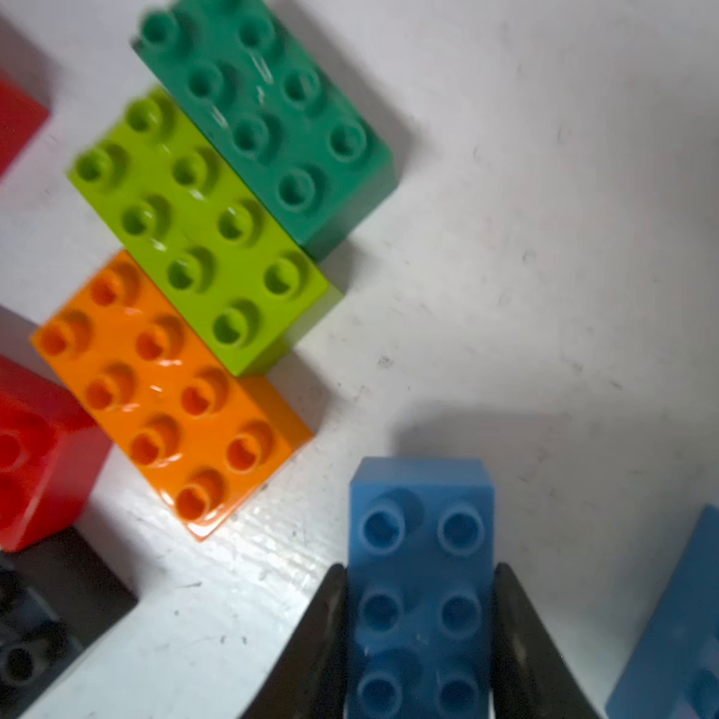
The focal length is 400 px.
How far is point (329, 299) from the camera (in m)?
0.106
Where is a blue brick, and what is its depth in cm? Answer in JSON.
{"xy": [420, 543], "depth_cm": 8.5}
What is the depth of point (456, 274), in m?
0.117
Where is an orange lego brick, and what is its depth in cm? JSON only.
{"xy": [209, 430], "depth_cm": 9.8}
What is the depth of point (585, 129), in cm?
11.8
